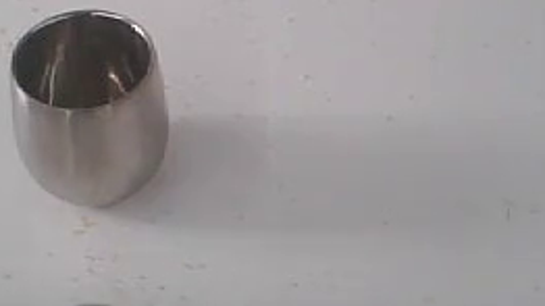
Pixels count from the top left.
Measured from the camera, the smooth round steel cup at column 86, row 84 is 50.4cm away.
For the smooth round steel cup at column 86, row 84, the width is 7.0cm.
